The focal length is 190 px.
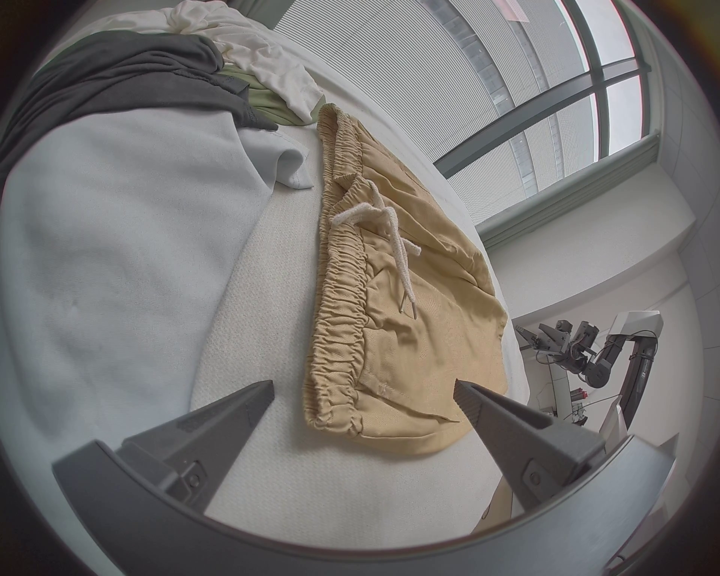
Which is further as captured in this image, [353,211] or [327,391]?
[353,211]

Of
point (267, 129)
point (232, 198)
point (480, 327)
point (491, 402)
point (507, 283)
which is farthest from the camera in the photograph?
point (507, 283)

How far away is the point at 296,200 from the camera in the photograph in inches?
5.37

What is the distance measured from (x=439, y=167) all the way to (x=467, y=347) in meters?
1.42

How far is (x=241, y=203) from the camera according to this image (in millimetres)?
91

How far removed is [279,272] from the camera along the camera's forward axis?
10.7 centimetres

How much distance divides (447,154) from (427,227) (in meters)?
1.43

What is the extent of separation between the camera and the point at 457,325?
260mm

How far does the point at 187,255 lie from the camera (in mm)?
64

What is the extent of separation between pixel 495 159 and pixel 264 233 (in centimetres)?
166.1

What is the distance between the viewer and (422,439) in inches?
4.52

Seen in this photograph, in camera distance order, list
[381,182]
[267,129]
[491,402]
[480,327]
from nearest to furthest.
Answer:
[491,402] → [267,129] → [381,182] → [480,327]

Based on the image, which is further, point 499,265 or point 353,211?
point 499,265

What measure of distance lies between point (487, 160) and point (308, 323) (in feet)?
5.38

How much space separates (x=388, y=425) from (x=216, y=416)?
3.54 inches

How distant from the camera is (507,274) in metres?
1.66

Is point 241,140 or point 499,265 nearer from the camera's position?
point 241,140

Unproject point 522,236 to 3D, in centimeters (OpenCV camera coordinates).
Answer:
(164.1, -52.7, 157.4)

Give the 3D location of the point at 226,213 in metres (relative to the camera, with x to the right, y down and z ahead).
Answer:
(-0.068, -0.038, 0.083)

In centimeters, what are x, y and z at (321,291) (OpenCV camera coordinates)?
(-2.4, 0.1, 11.9)

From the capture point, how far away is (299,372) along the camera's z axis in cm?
9.3

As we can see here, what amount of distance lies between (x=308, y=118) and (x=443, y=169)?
136.6cm

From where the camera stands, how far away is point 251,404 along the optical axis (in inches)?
2.56
